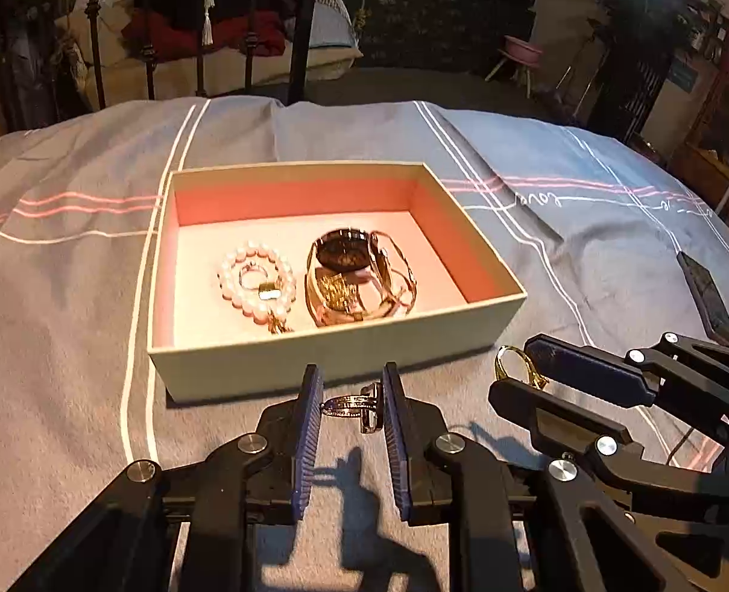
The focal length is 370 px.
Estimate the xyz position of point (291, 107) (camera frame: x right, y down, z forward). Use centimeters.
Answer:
(-8.8, -22.8, 40.1)

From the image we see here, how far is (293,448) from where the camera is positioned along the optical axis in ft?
0.262

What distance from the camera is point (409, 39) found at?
205.5cm

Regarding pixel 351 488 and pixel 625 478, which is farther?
pixel 351 488

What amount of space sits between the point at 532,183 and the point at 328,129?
24.0 cm

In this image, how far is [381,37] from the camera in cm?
197.5

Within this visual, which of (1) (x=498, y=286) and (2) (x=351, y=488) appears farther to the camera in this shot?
(1) (x=498, y=286)

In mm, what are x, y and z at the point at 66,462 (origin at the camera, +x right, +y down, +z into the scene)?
(-144, 84, 123)

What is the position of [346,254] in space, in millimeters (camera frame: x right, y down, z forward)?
(-11, -26, 233)

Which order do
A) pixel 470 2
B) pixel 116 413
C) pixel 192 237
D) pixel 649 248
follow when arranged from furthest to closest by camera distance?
pixel 470 2
pixel 649 248
pixel 192 237
pixel 116 413

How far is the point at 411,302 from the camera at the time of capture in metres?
0.243

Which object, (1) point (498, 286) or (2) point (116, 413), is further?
(1) point (498, 286)

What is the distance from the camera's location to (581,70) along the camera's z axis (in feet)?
6.961

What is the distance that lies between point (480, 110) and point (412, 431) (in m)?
2.310

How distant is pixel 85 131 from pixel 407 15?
2.389 metres

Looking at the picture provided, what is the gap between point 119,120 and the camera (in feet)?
1.041

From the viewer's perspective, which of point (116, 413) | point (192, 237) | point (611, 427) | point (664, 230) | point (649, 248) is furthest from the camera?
point (664, 230)

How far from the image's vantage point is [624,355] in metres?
0.241

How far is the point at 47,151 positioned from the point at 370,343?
400 mm

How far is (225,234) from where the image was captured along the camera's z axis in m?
0.256

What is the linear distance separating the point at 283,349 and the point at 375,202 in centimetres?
17.8

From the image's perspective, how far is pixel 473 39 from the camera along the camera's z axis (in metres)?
2.232

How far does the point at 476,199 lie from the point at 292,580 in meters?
0.340
